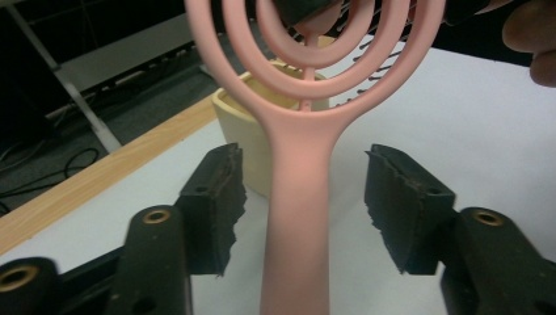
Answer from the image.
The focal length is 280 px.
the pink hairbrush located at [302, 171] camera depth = 11 cm
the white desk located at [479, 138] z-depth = 32 cm
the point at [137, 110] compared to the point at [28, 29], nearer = the point at [28, 29]
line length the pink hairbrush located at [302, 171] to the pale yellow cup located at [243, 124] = 13 cm
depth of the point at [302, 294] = 11 cm
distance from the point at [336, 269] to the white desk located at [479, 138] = 23 cm
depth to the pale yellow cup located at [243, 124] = 23 cm
